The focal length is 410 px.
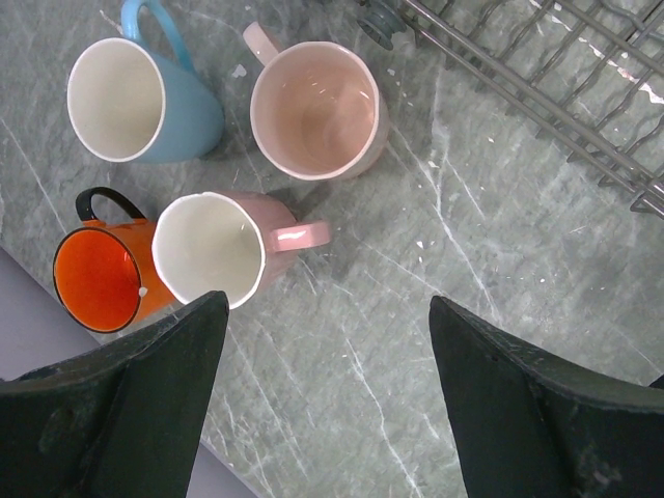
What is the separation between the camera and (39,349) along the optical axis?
1.438 ft

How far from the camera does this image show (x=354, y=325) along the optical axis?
0.374m

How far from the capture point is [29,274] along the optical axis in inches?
19.66

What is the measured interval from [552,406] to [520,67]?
1.017 ft

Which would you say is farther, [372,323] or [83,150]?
[83,150]

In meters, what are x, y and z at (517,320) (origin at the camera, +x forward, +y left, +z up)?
(0.339, -0.156, -0.057)

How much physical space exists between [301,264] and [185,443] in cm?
26.5

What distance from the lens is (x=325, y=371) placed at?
1.276 feet

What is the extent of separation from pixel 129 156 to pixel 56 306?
0.961ft

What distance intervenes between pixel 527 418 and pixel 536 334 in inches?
11.43

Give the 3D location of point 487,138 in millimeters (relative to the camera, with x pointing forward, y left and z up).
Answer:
(323, -125, 90)

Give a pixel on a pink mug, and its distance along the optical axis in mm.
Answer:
(222,249), 352 mm

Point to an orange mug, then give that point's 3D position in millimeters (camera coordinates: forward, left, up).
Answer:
[98, 280], at (371, 214, -27)

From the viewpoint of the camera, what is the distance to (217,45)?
0.364 m

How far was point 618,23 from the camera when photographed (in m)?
0.290

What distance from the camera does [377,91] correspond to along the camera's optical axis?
0.253 metres

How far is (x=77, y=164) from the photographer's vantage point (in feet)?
1.376

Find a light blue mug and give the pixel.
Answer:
[156,104]

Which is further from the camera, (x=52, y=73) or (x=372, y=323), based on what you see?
(x=52, y=73)

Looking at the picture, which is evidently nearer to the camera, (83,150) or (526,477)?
(526,477)
